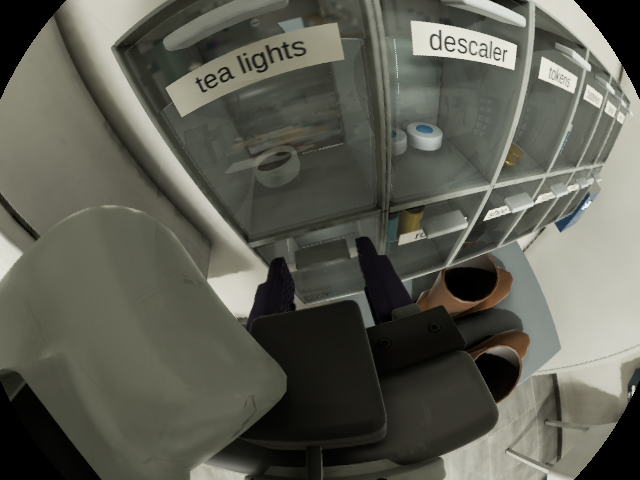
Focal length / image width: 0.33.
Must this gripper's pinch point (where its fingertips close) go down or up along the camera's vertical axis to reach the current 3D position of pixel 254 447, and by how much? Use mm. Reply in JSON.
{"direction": "down", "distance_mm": 40}

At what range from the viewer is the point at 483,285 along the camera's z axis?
0.266m

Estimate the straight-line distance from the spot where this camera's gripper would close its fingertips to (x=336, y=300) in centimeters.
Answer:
32.9

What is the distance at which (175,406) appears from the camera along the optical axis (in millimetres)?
11

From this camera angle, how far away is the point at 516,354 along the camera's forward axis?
16.2 centimetres

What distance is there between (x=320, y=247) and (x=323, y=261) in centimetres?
1.2

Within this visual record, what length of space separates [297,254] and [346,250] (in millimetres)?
36

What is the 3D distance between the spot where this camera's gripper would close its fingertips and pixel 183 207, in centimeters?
19.6

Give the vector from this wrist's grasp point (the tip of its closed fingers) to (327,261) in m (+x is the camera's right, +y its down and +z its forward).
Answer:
(0.003, -0.002, -0.010)

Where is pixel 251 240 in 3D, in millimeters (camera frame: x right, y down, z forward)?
(-48, 0, 143)

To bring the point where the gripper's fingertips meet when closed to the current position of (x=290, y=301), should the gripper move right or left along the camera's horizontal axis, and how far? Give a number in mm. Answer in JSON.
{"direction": "left", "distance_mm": 23}

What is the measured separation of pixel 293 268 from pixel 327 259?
45 mm

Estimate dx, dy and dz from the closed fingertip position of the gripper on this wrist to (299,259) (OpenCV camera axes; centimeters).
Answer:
(-1.7, -0.3, -0.5)

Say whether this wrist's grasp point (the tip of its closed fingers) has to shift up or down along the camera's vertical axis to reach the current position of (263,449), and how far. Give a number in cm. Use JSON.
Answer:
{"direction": "down", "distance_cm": 3.9}

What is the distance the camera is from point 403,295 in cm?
8.9

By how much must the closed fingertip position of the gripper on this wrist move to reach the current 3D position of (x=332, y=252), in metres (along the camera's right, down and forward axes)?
(0.006, -0.008, -0.008)

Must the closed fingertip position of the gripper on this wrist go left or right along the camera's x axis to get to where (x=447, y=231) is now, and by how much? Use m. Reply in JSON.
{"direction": "right", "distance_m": 0.094}

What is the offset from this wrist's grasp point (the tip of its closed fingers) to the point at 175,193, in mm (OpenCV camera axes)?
(-174, -72, 48)

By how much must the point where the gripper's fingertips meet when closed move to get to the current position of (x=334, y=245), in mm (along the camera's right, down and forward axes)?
(8, -13, -5)

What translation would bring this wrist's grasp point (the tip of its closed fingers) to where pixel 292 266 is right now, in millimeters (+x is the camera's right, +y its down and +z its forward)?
(-26, 5, 20)
